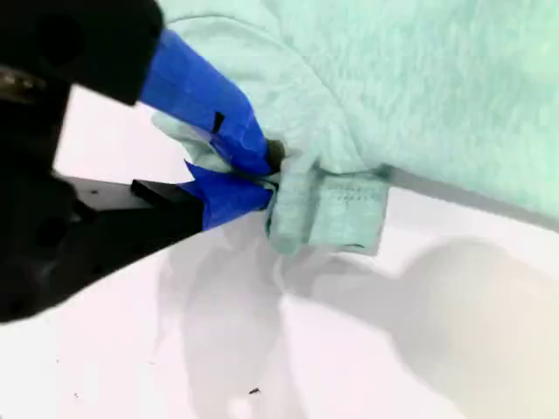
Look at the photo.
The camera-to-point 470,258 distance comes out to 3.4 inches.
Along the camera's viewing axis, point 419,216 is 3.7 inches out.
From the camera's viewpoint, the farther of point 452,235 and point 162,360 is point 162,360.
